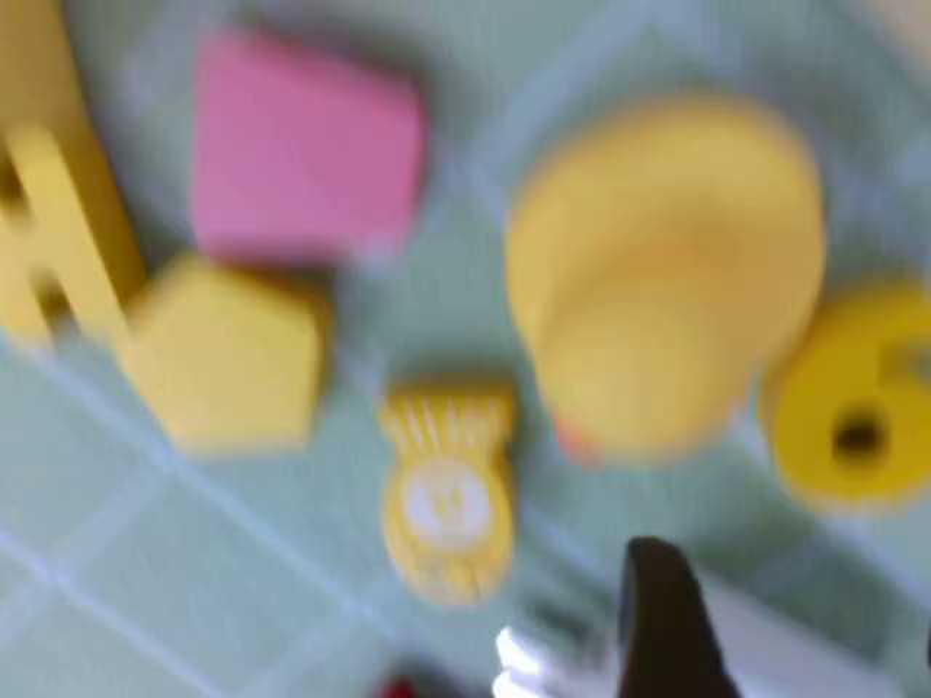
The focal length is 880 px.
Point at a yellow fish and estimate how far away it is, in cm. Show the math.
Position in the image: (448, 496)
Opposite edges: (384, 490), (512, 490)
Span in the image = 512 - 384 = 128 px
Physical span ~ 2.2 cm
Distance from the camera = focal length * physical span / span in the image = 880 * 2.2 / 128 = 15.1 cm
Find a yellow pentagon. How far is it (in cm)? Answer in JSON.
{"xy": [234, 351], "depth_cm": 14.7}
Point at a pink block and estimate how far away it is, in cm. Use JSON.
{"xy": [307, 146], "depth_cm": 13.2}
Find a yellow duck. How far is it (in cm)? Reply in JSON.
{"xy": [669, 278], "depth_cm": 11.6}
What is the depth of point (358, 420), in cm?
16.3
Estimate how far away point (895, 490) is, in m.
0.150
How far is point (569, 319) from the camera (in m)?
0.119
